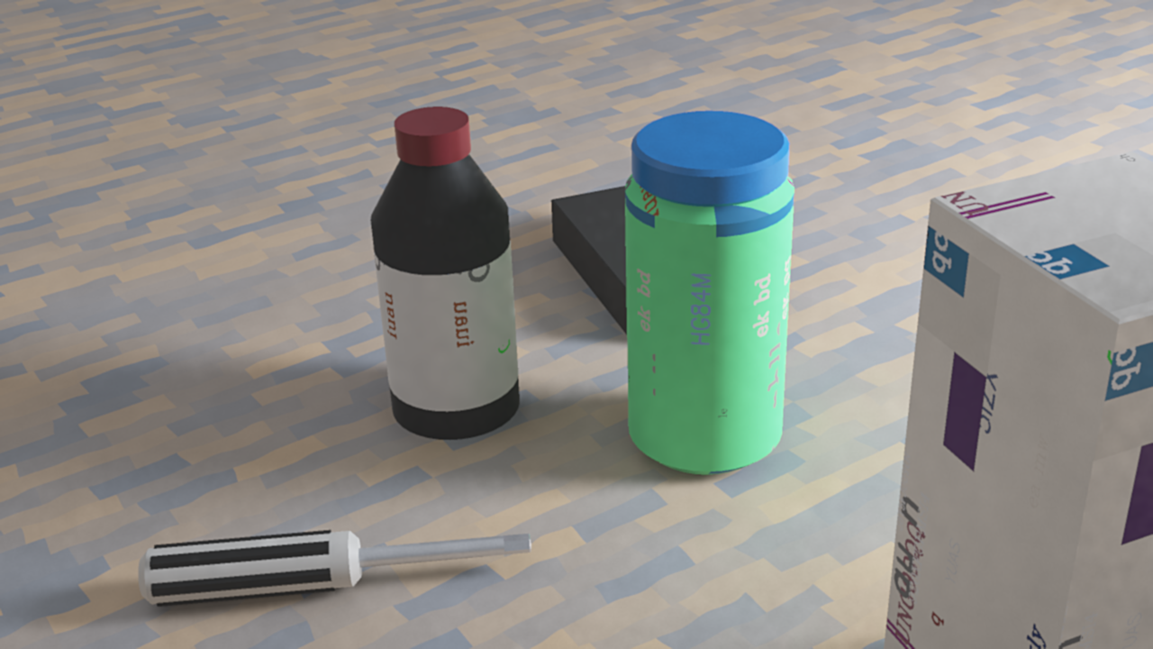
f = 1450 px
Operator: How far away does the jar sit from the point where this was shot?
A: 1.077 m
B: 0.276 m
C: 0.545 m
D: 0.139 m
Robot: C: 0.545 m
Operator: How far is the bottle at (445, 283) to the screwdriver at (288, 563)?
A: 0.129 m
B: 0.275 m
Robot: A: 0.129 m
Operator: How much jaw opening does the jar require?
A: 0.038 m
B: 0.063 m
Robot: B: 0.063 m
Operator: How wide does the hand have to open to take the bottle?
A: 0.218 m
B: 0.110 m
C: 0.028 m
D: 0.056 m
Robot: D: 0.056 m
